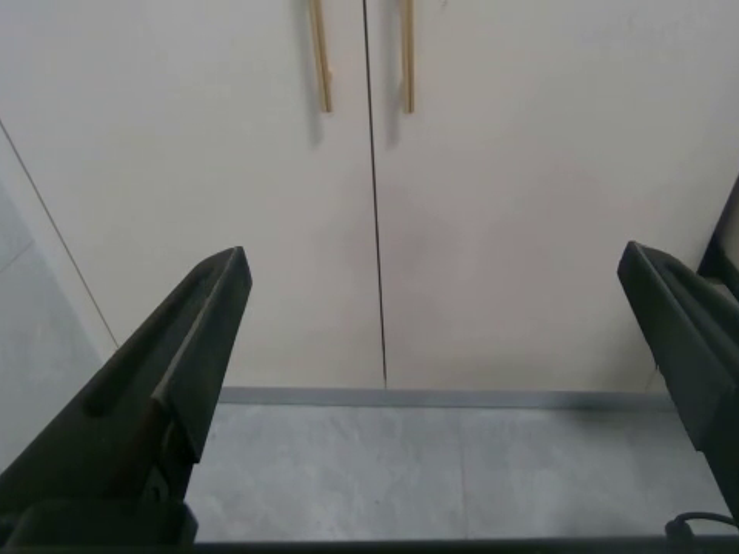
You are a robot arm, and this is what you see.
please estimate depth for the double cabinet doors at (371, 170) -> 50.9 cm
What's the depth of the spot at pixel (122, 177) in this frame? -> 53.4 cm
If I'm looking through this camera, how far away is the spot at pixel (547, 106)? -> 45.3 cm
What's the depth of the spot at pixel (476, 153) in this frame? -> 48.7 cm
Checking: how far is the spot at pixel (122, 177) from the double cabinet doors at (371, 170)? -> 25.7 cm
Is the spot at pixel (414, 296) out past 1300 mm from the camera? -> no
